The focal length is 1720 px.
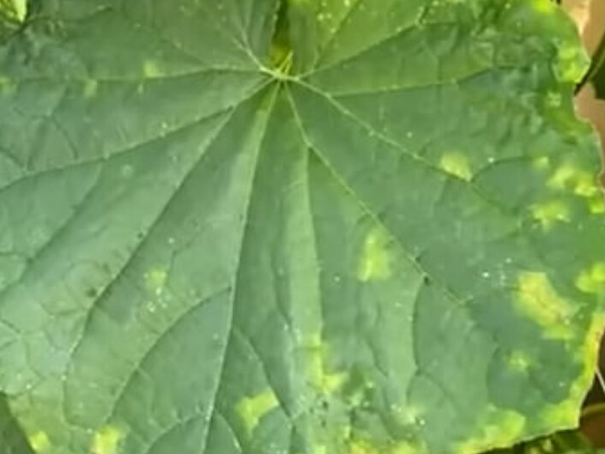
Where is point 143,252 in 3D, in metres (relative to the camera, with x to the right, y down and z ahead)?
(-0.05, 0.01, 0.56)

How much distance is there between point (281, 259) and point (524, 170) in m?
0.08

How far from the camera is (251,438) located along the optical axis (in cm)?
54

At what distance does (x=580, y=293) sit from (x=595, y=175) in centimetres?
4

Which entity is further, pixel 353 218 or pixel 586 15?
pixel 586 15

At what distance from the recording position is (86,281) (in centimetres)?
56

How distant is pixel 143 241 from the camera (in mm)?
565

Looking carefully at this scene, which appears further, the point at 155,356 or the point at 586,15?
the point at 586,15

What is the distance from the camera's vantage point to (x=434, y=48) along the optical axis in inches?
22.3

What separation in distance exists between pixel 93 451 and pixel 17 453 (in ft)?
0.49

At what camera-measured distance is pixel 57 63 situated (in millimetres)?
581

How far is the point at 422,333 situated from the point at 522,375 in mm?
34

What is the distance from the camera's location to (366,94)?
1.87 ft

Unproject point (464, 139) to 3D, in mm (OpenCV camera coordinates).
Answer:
(52, -28, 556)

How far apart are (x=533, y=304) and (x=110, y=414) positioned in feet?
0.46

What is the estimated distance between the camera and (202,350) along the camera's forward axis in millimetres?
555

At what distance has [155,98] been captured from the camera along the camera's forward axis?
1.90 ft

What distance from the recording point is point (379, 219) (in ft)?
1.82

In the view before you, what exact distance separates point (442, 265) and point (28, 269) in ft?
0.44

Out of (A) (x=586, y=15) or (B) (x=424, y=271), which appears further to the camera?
(A) (x=586, y=15)

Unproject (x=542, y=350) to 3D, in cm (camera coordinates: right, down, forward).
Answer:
(8, 4, 54)
